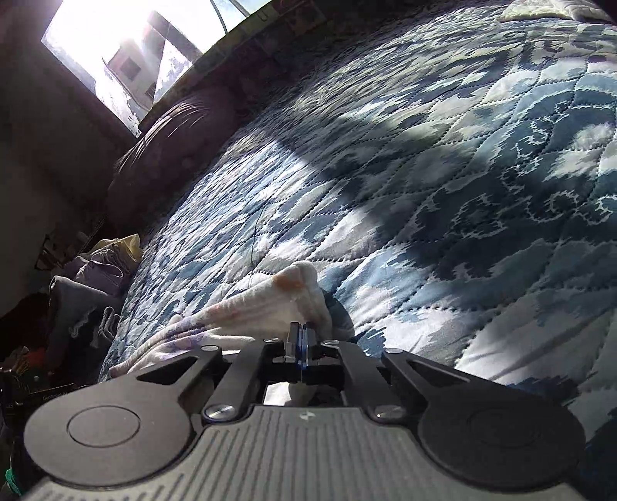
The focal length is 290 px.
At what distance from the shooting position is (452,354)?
9.7 cm

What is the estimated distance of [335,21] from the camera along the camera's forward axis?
1.04 meters

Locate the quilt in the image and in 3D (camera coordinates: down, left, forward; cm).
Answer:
(424, 200), at (-3.5, -7.2, 15.9)

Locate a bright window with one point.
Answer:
(127, 50)

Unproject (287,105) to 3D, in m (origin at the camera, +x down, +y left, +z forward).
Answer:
(-0.440, 0.049, 0.732)

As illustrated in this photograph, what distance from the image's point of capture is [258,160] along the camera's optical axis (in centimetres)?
47.6

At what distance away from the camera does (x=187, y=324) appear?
0.20m

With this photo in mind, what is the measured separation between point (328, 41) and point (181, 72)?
794mm

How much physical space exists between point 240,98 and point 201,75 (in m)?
0.26

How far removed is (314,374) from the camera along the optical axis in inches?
3.82

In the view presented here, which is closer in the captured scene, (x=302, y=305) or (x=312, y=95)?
(x=302, y=305)

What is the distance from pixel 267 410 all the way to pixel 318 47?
1517mm

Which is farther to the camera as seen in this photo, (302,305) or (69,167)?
(69,167)

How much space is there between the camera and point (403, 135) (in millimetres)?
220

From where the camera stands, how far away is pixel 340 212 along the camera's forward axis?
20.7 centimetres

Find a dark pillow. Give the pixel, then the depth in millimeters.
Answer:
[170,154], 977 millimeters

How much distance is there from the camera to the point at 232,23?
102.7 cm

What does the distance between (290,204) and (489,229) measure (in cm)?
18.0

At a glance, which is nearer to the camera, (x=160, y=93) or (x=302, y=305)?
(x=302, y=305)

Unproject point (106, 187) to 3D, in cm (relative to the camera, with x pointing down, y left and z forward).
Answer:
(-52.2, 142.7, 166.0)
